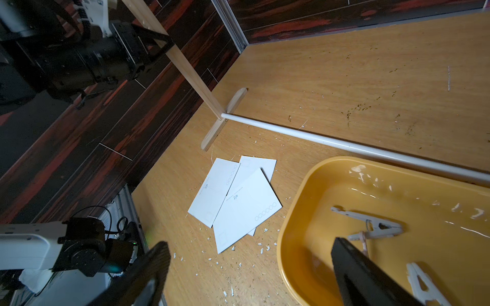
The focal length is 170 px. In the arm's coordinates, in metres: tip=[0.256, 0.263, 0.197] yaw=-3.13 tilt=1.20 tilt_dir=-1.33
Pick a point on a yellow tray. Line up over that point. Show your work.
Yellow tray: at (291, 212)
Going straight down, the gripper lands at: (320, 278)
Error right in the picture: about -0.007 m
Error up in the picture: about 0.061 m
Picture right, in the arm's axes = (cos(yaw), sin(yaw)) = (cos(-3.13), sin(-3.13)) = (-1.000, -0.012)
Picture up, in the arm's axes = (-sin(yaw), cos(yaw)) = (0.012, -1.000)
Move = error right * picture right + error up * picture up = -0.007 * (-1.000, -0.012) + 0.061 * (0.012, -1.000) = (0.008, -0.061) m
Goal = tip + move = (0.256, 0.263) + (0.008, -0.061) = (0.264, 0.202) m
Length of the move = sqrt(0.008^2 + (-0.061)^2) = 0.062 m
Lined up to begin with (within 0.02 m)? 0.062 >= 0.02, so no
